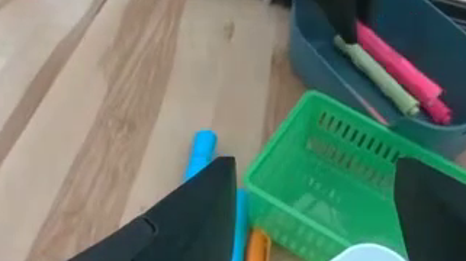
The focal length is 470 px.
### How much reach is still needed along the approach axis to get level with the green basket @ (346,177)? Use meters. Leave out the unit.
0.234

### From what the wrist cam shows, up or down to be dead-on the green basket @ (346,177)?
down

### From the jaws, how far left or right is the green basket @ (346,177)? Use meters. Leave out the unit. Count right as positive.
+0.049

